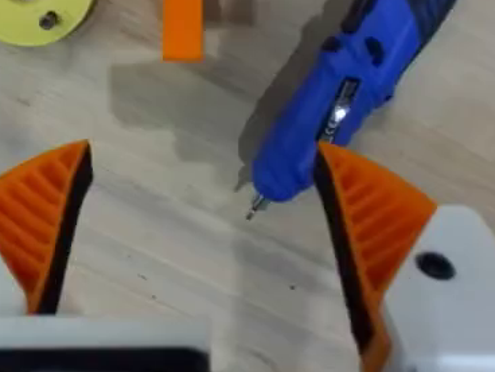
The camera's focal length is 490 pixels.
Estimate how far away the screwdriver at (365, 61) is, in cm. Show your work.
Physical span ≈ 5.0 cm
Edges: (330, 37), (397, 84)
Span in pixels = √((397 - 330)² + (84 - 37)²) = 82 px
Distance from the camera = focal length · physical span / span in pixels = 490 · 5.0 / 82 = 29.9 cm
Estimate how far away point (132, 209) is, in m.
0.374
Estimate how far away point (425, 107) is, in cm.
34.2
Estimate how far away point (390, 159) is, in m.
0.357
